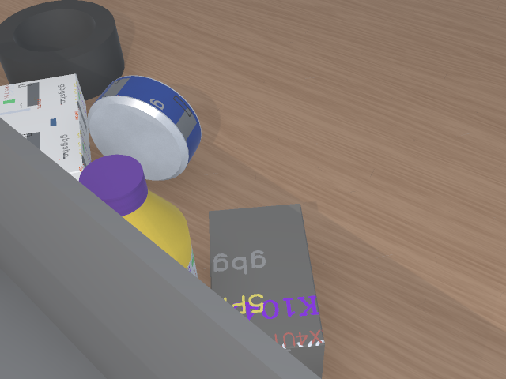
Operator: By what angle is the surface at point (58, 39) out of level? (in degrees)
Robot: 90°.
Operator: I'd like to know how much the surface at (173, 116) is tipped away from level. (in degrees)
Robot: 50°.
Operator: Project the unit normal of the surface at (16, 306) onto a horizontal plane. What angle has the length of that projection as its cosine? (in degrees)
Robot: 90°.
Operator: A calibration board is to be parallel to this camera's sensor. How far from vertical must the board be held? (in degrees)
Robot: 46°.
